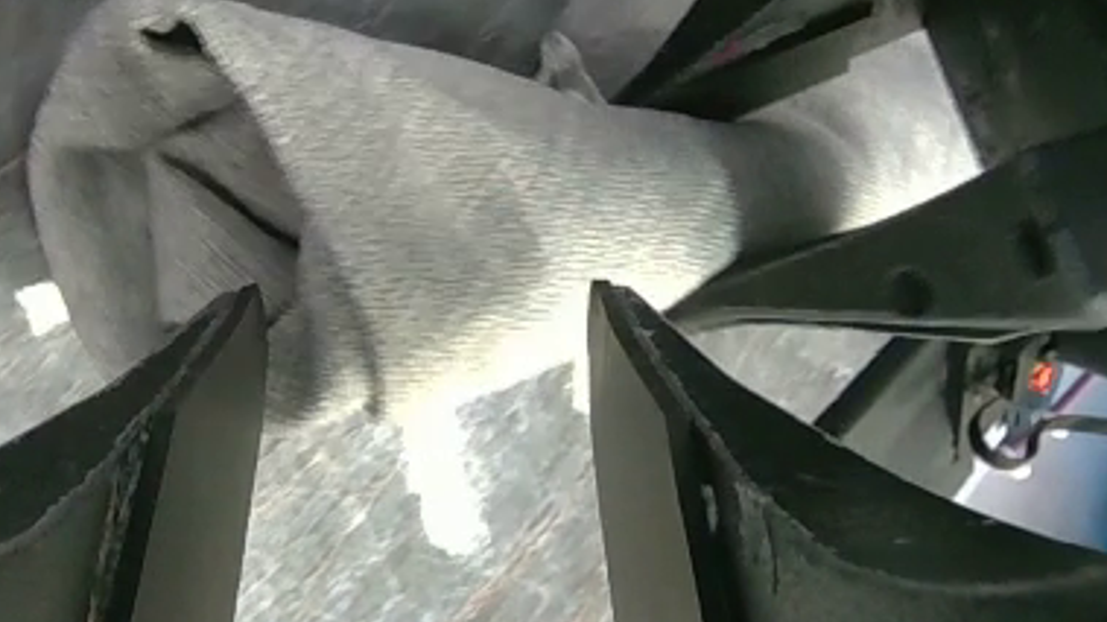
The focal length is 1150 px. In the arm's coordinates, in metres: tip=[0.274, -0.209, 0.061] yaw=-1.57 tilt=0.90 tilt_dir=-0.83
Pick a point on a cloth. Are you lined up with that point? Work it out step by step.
Cloth: pixel (424, 205)
Where the gripper would land if lowered straight down: (415, 313)
Offset right in the picture: about 0.008 m
Offset up in the picture: about 0.011 m
Picture right, in the arm's axes = (cos(yaw), sin(yaw)) = (cos(-1.57), sin(-1.57)) = (0.001, -1.000)
Picture up, in the arm's axes = (-sin(yaw), cos(yaw)) = (1.000, 0.001)
Move = offset right * picture right + offset up * picture up = 0.008 * (0.001, -1.000) + 0.011 * (1.000, 0.001) = (0.011, -0.008) m
Target = tip + move = (0.274, -0.209) + (0.011, -0.008) = (0.285, -0.217) m
Length of the move = sqrt(0.011^2 + (-0.008)^2) = 0.014 m
Lined up (within 0.02 m)? 0.014 < 0.02, so yes
